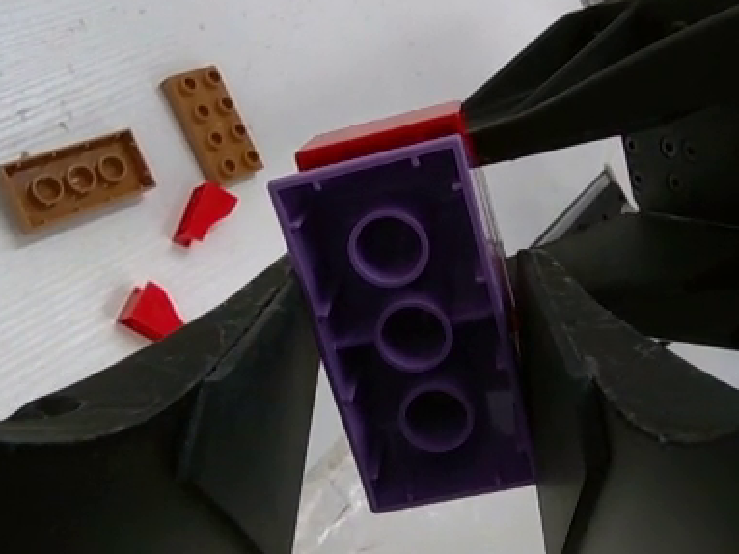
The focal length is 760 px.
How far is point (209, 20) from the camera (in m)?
0.434
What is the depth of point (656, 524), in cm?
6.0
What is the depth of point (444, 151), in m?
0.122
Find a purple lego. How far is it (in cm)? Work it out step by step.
Location: (388, 244)
Endpoints: (363, 157), (468, 494)
Size in pixels = √((468 - 363)² + (494 - 157)²) = 353 px
Actual size ≈ 6.1 cm
Depth = focal length × actual size / size in pixels = 760 × 6.1 / 353 = 13.1 cm
